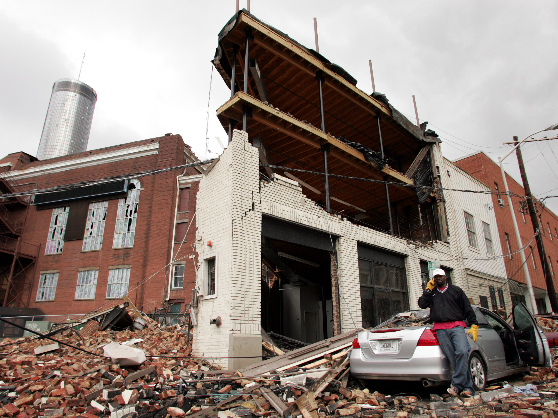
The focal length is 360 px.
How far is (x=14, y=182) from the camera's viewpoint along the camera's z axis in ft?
96.7

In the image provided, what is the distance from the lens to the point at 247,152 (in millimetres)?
9399

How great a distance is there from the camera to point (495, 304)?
60.5ft

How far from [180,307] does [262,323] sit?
10.3 m

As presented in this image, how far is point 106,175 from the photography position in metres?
26.4

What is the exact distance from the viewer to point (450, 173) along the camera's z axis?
18259mm

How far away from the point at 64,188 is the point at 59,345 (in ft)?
13.5

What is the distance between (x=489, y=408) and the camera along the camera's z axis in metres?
4.18

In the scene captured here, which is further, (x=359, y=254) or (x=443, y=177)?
(x=443, y=177)

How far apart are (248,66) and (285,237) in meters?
5.38

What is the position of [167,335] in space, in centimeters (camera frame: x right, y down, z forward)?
(-329, 375, 1068)

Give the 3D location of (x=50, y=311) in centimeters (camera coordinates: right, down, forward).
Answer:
(-1557, 700, 2464)

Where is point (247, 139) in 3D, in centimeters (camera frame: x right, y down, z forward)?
(-83, -182, 950)

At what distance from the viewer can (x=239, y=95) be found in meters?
9.82

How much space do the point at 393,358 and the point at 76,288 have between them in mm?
24784

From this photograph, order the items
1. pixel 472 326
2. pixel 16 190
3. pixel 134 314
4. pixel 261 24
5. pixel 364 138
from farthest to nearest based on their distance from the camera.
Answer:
pixel 16 190
pixel 364 138
pixel 134 314
pixel 261 24
pixel 472 326

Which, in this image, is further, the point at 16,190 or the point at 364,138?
the point at 16,190

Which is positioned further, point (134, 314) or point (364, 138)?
point (364, 138)

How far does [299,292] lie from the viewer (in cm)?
1399

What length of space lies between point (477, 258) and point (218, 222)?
14.9m

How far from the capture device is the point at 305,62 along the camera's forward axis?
1221cm

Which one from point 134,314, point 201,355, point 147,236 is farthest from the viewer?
point 147,236

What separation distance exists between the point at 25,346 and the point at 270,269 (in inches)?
330
